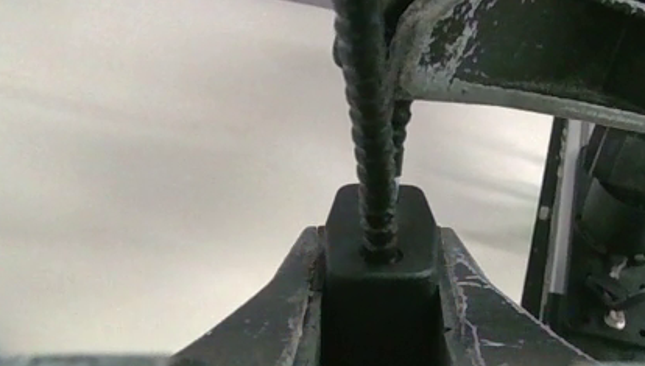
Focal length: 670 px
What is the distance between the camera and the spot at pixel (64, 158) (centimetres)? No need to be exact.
60
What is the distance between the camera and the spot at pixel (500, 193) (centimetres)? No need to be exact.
56
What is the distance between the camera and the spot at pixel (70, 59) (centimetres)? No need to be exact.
70
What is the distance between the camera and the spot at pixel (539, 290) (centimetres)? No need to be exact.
49
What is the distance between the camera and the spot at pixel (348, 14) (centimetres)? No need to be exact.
8
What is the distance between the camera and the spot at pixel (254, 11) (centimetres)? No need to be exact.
77
